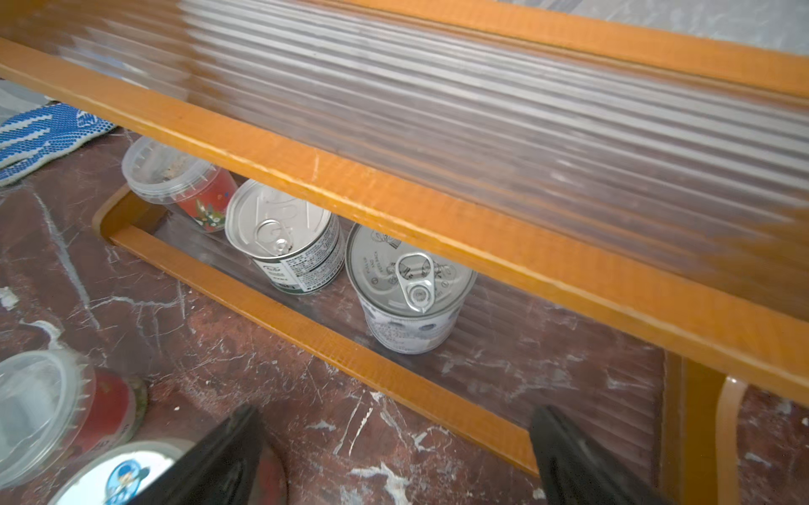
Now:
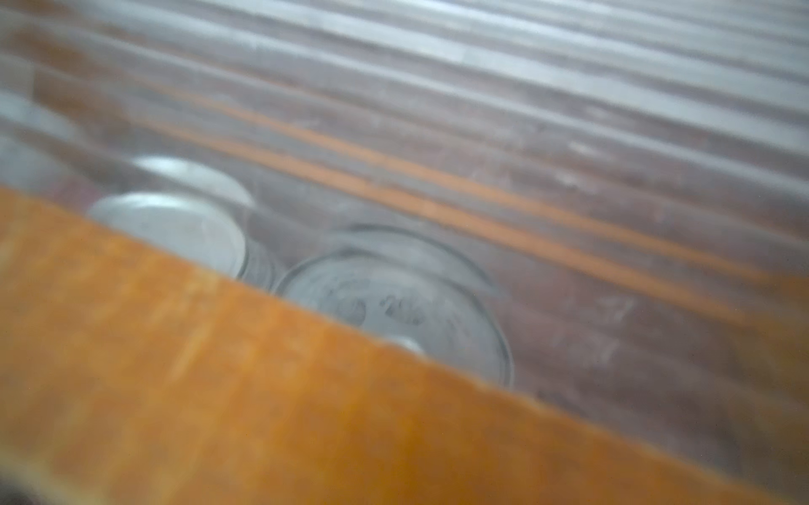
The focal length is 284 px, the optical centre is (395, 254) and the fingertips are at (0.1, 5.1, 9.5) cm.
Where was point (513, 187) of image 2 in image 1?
[512, 189]
